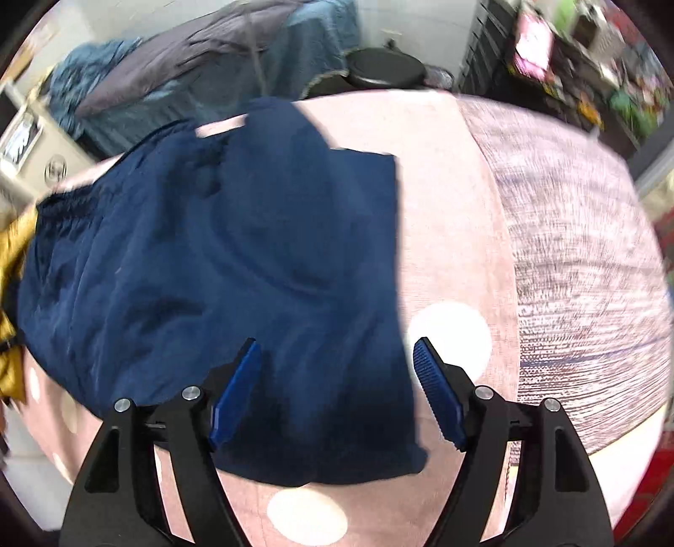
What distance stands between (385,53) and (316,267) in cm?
102.9

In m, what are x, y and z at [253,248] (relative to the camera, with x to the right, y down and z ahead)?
(-0.054, -0.016, 0.163)

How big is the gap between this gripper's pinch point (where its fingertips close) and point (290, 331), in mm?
33

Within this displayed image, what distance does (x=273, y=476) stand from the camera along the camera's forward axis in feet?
0.39

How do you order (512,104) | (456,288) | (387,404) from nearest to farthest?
(387,404), (456,288), (512,104)

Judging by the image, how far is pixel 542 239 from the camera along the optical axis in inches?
6.54

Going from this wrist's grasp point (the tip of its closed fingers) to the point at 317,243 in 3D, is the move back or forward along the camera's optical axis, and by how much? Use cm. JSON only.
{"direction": "forward", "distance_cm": 2.9}

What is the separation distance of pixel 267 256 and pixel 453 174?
0.18m

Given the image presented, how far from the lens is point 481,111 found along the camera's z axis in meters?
0.24

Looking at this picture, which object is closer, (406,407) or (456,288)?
(406,407)

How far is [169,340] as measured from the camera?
0.14 metres

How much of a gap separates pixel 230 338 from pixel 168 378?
0.174 ft

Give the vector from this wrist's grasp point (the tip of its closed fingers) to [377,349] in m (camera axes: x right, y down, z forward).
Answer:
(0.023, 0.008, 0.013)

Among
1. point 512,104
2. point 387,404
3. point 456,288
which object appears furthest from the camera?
point 512,104

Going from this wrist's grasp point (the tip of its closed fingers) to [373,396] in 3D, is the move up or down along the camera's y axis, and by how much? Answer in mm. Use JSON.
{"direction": "down", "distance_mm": 35}

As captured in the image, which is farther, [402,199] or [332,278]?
[402,199]

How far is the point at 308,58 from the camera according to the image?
565mm

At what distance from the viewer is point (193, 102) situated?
0.65 m

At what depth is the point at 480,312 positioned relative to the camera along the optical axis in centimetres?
17.3

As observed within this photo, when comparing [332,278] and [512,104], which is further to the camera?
[512,104]

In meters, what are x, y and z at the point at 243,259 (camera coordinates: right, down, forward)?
(-0.061, -0.009, 0.163)

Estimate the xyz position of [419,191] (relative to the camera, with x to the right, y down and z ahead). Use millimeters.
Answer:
(76, -73, 217)

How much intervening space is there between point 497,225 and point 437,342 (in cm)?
11.1

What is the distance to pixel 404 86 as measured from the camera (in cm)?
66.5

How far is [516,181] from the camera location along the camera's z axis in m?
0.19

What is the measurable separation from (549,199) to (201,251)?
0.30m

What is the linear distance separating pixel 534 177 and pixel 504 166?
0.04 m
